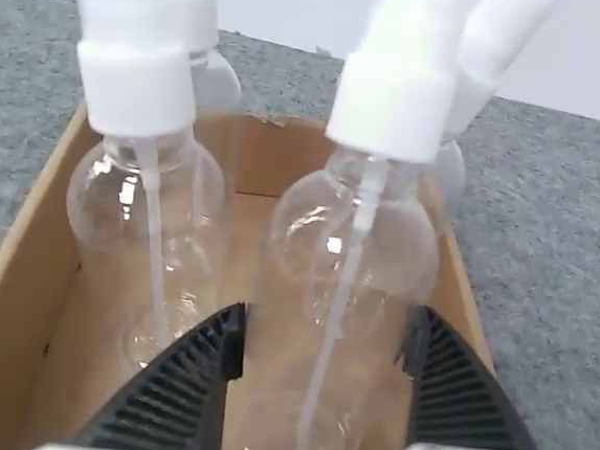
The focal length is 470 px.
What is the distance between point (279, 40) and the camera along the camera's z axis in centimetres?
38.6

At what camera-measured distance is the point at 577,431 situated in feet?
0.611

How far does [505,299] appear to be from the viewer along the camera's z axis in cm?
23.0

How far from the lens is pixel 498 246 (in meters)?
0.256

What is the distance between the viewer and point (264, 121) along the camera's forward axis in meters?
0.232

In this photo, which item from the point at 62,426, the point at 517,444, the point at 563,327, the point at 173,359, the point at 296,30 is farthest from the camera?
the point at 296,30

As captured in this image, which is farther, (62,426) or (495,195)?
(495,195)

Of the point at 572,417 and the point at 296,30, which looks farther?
the point at 296,30

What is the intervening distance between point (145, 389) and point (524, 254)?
22.2 cm

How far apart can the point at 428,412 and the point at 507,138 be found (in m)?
0.285

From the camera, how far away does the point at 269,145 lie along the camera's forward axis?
239 millimetres

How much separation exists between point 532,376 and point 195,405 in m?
0.166

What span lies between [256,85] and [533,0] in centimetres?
26.6

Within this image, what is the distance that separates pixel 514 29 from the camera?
0.110 metres

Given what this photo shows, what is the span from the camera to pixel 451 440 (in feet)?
0.270

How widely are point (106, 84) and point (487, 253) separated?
214 mm

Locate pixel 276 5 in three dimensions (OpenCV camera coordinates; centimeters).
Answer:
(-1.8, -17.0, 36.6)

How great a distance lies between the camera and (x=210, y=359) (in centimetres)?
10.5

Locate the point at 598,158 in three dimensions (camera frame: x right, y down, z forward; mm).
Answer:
(209, -47, 328)

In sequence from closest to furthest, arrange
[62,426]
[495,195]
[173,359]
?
[173,359], [62,426], [495,195]

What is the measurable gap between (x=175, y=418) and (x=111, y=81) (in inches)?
2.60

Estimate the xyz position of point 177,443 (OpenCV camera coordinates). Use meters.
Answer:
(-0.021, 0.037, 0.082)

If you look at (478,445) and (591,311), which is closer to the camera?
(478,445)
